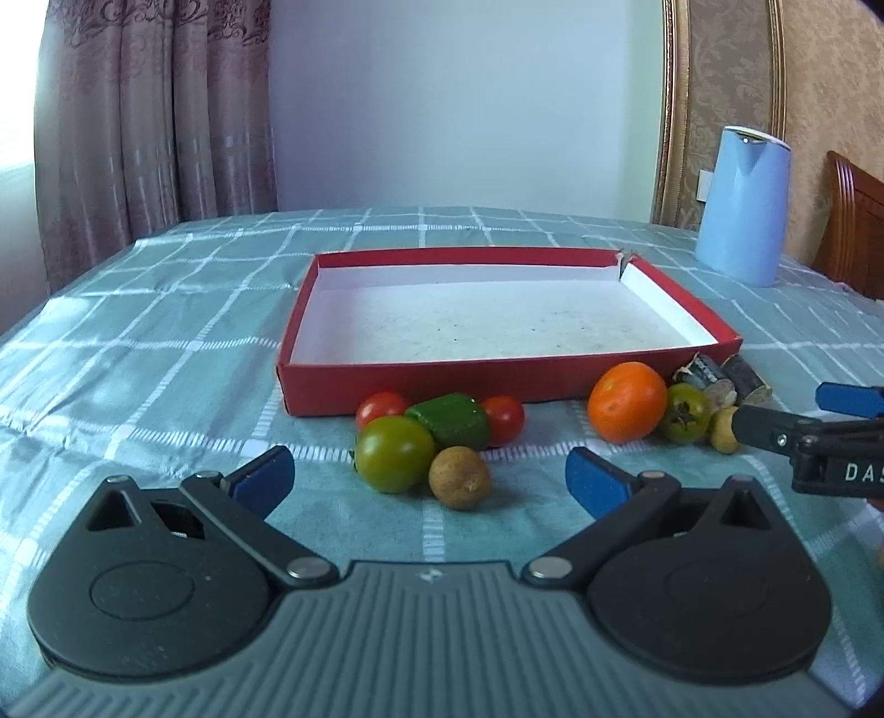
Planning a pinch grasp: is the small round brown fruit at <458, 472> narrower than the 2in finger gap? Yep.
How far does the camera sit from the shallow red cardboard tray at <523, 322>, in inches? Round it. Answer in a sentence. The range from the camera to the shallow red cardboard tray at <523, 322> is 13in.
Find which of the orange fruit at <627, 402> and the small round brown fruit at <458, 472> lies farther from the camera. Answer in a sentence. Of the orange fruit at <627, 402> and the small round brown fruit at <458, 472>, the one sitting further away is the orange fruit.
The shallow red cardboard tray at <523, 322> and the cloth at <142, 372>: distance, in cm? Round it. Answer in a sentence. Measured in 3D, the distance from the shallow red cardboard tray at <523, 322> to the cloth at <142, 372> is 29cm.
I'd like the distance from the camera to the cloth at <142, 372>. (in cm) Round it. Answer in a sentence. In camera coordinates, the cloth at <142, 372> has a depth of 24cm.
